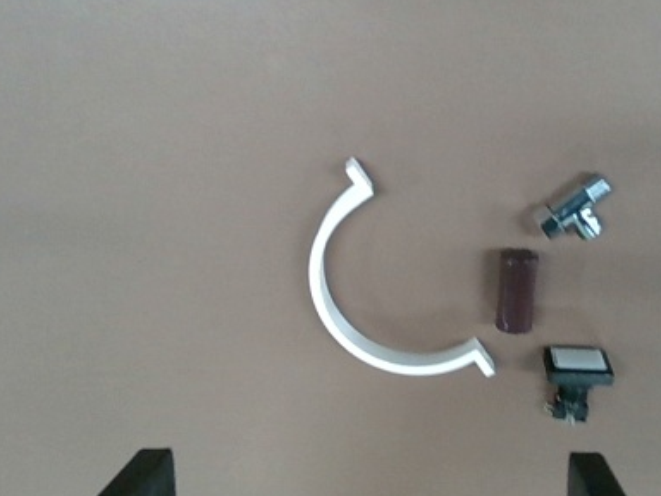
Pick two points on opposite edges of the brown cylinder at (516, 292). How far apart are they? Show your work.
Actual size ≈ 6.5 cm
Opposite edges: (514, 333), (519, 249)
Size in the image = √((519 - 514)² + (333 - 249)²) = 84 px
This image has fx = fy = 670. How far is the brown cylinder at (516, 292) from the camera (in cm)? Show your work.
Depth = focal length × actual size / size in the image = 670 × 6.5 / 84 = 51.8 cm
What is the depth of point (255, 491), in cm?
59.3
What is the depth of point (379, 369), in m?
0.554
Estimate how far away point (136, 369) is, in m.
0.560
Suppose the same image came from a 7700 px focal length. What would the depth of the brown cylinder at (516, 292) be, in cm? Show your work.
Depth = focal length × actual size / size in the image = 7700 × 6.5 / 84 = 595.8 cm
